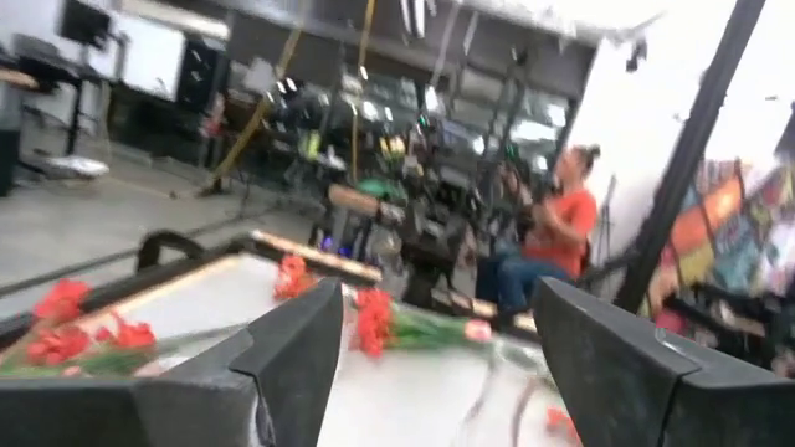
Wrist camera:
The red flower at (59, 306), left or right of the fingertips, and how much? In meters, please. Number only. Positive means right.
-0.335

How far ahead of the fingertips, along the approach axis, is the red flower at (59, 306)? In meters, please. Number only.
0.230

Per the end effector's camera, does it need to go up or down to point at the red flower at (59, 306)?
down

